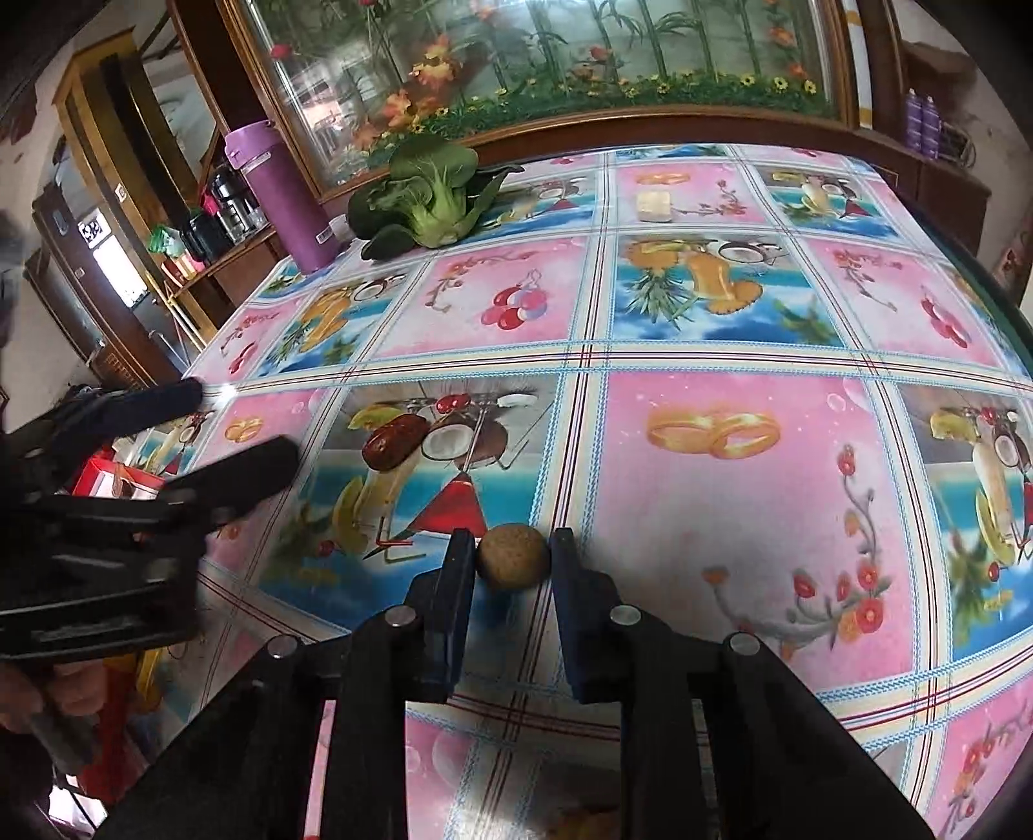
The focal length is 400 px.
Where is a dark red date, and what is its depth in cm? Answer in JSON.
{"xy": [392, 440], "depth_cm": 18.2}
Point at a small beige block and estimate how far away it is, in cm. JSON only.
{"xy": [653, 203], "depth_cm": 24.3}
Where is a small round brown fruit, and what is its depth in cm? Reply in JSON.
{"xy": [513, 556], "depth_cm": 11.3}
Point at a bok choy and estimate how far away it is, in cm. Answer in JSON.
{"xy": [425, 194], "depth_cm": 28.0}
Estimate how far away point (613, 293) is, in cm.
20.8
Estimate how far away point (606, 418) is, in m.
0.157
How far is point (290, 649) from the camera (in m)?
0.063
